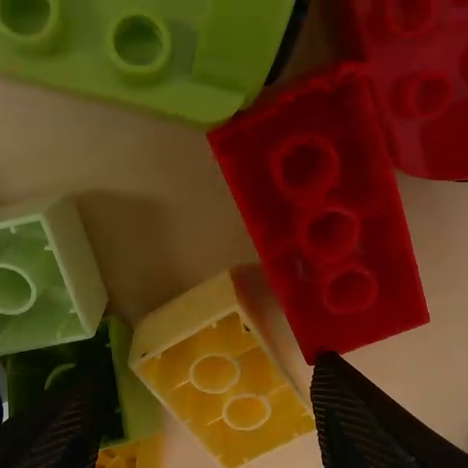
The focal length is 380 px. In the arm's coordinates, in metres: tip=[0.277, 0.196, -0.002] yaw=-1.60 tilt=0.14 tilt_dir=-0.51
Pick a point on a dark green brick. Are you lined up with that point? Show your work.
Dark green brick: at (136, 400)
Where the gripper would land: (208, 360)
Error right in the image ≈ -0.021 m
Error up in the image ≈ -0.017 m
Image right, in the arm's axes = (cos(yaw), sin(yaw)) = (cos(-1.60), sin(-1.60)) = (-0.029, -1.000)
Image up, in the arm's axes = (-sin(yaw), cos(yaw)) = (1.000, -0.029)
Move = error right × image right + error up × image up = -0.021 × (-0.029, -1.000) + (-0.017) × (1.000, -0.029) = (-0.016, 0.021) m
Target = tip + move = (0.277, 0.196) + (-0.016, 0.021) = (0.261, 0.217) m
Distance to move = √((-0.016)² + 0.021²) = 0.026 m
Lined up (within 0.02 m)? 0.026 ≥ 0.02, so no
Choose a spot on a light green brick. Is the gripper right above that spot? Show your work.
Light green brick: at (11, 278)
Where the gripper would land: (208, 360)
Error right in the image ≈ -0.050 m
Error up in the image ≈ 0.023 m
Image right, in the arm's axes = (cos(yaw), sin(yaw)) = (cos(-1.60), sin(-1.60)) = (-0.029, -1.000)
Image up, in the arm's axes = (-sin(yaw), cos(yaw)) = (1.000, -0.029)
Move = error right × image right + error up × image up = -0.050 × (-0.029, -1.000) + 0.023 × (1.000, -0.029) = (0.024, 0.049) m
Target = tip + move = (0.277, 0.196) + (0.024, 0.049) = (0.301, 0.245) m
Distance to move = √(0.024² + 0.049²) = 0.055 m
Lined up (within 0.02 m)? 0.055 ≥ 0.02, so no
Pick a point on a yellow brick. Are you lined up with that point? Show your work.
Yellow brick: at (229, 390)
Where the gripper would land: (208, 360)
Error right in the image ≈ 0.005 m
Error up in the image ≈ -0.010 m
Image right, in the arm's axes = (cos(yaw), sin(yaw)) = (cos(-1.60), sin(-1.60)) = (-0.029, -1.000)
Image up, in the arm's axes = (-sin(yaw), cos(yaw)) = (1.000, -0.029)
Move = error right × image right + error up × image up = 0.005 × (-0.029, -1.000) + (-0.010) × (1.000, -0.029) = (-0.010, -0.005) m
Target = tip + move = (0.277, 0.196) + (-0.010, -0.005) = (0.267, 0.191) m
Distance to move = √((-0.010)² + (-0.005)²) = 0.011 m
Lined up (within 0.02 m)? 0.011 < 0.02, so yes
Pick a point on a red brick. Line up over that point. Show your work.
Red brick: at (337, 214)
Where the gripper would land: (208, 360)
Error right in the image ≈ 0.030 m
Error up in the image ≈ 0.040 m
Image right, in the arm's axes = (cos(yaw), sin(yaw)) = (cos(-1.60), sin(-1.60)) = (-0.029, -1.000)
Image up, in the arm's axes = (-sin(yaw), cos(yaw)) = (1.000, -0.029)
Move = error right × image right + error up × image up = 0.030 × (-0.029, -1.000) + 0.040 × (1.000, -0.029) = (0.039, -0.031) m
Target = tip + move = (0.277, 0.196) + (0.039, -0.031) = (0.316, 0.165) m
Distance to move = √(0.039² + (-0.031)²) = 0.050 m
Lined up to begin with (within 0.02 m)? 0.050 ≥ 0.02, so no
